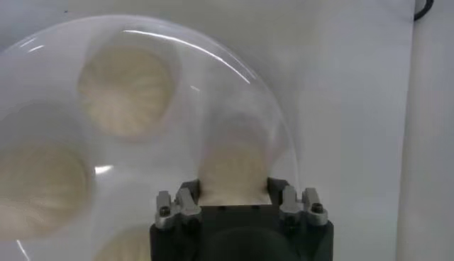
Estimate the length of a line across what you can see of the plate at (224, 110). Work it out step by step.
Real size ≈ 19.6 cm
Opposite edges: (85, 18), (153, 217)
Apparent size = √((153 − 85)² + (217 − 18)²) = 210 px
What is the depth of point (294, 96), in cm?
26.4
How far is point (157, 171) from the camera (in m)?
0.234
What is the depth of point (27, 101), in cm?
20.5
